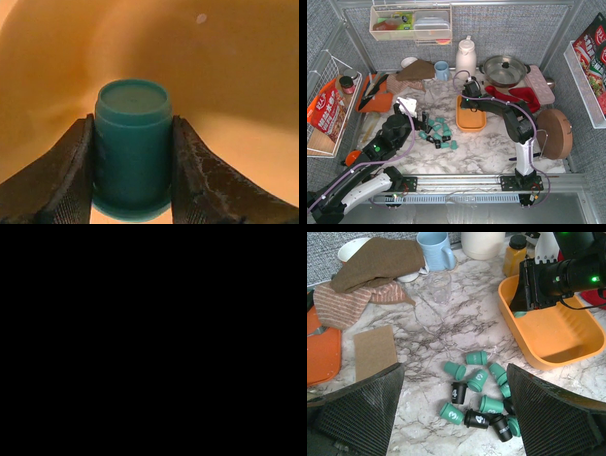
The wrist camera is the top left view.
The point at (x=77, y=87) is how far from the camera? Give it in inches. Round it. Leave out the unit. 7
What's the depth of the point at (x=139, y=170) in this frame? Give it in inches. Round it. Leave out the unit. 4
Am I right that the point at (x=7, y=37) is closer to the camera than the point at (x=134, y=16), or not? Write 1 for yes and 0 for no. 1
What is the distance between the camera and the point at (x=272, y=56)? Give it in inches. Round it. Leave out the unit. 6
Could you work out the distance between the point at (x=285, y=100) and the point at (x=77, y=87)? Give it in inches. Round it. Leave out the unit. 3
depth of the point at (x=285, y=100)
Give it in inches. Round it. Leave out the unit. 6
The point at (x=209, y=130) — depth? Give it in inches. Round it. Leave out the unit. 7
Could you work out the distance between the point at (x=134, y=16) and the point at (x=209, y=130)? Give it in inches. Round it. Leave out the unit. 2
